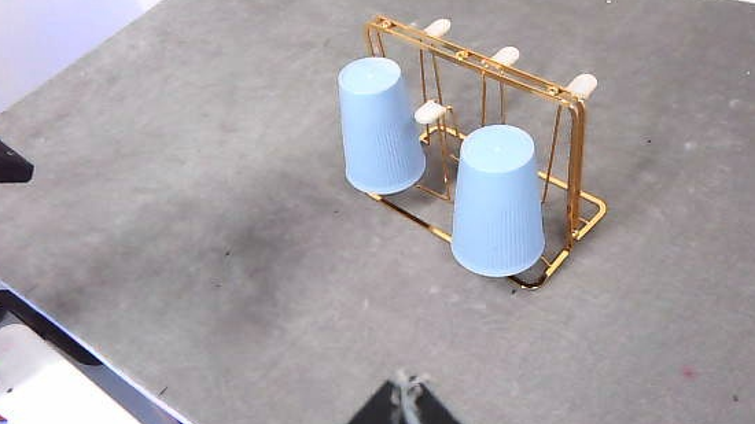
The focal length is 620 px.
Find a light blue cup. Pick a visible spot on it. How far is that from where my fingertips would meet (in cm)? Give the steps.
Where the fingertips would meet: at (413, 423), depth ≈ 12.3 cm
Light blue cup: at (385, 154), depth ≈ 54.2 cm
Forward = object depth − fingertip depth = 54.2 − 12.3 = 41.9 cm
Right of the fingertips ≈ -2.2 cm
Down from the fingertips ≈ -13.6 cm
Distance = √(forward² + right² + down²) = √(41.9² + (-2.2)² + (-13.6)²) = 44.1 cm
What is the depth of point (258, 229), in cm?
65.5
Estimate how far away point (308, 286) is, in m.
0.60
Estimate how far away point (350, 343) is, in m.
0.56
